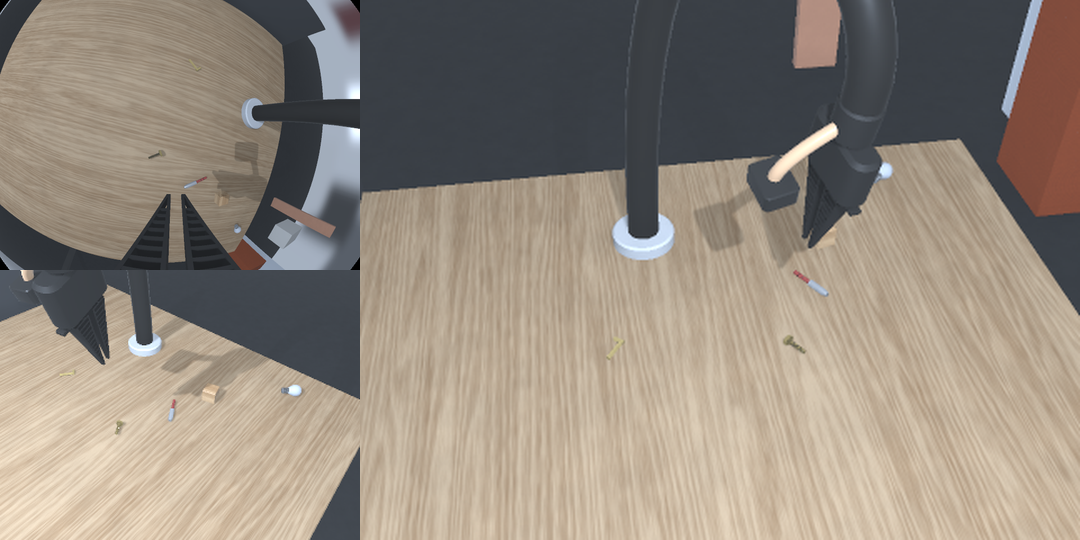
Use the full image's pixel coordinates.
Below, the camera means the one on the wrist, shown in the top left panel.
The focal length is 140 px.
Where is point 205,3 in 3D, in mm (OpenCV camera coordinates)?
(86, -440, 295)

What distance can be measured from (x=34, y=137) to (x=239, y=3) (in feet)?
2.572

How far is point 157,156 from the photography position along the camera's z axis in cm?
29.4

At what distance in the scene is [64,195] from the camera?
23.2cm

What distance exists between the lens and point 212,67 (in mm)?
315

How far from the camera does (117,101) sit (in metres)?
0.261

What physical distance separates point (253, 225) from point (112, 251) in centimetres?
234.9

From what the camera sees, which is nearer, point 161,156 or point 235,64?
point 161,156

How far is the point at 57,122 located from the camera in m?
0.221

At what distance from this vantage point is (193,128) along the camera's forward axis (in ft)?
1.025

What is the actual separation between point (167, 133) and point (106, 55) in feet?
0.766

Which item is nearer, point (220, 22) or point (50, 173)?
point (50, 173)

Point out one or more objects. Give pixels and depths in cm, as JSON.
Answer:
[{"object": "bolt", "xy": [156, 155], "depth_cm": 28.4}, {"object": "hex key", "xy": [194, 66], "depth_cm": 29.6}, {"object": "bulb", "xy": [237, 229], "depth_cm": 36.8}, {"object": "plug", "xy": [194, 183], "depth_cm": 31.4}]

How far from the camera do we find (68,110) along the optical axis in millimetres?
228

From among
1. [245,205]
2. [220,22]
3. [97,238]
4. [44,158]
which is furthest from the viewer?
[245,205]

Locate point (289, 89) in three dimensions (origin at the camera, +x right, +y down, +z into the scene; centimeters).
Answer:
(188.6, -78.0, 170.6)

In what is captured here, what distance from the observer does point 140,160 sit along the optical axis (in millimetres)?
284

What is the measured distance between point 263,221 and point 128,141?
106.92 inches
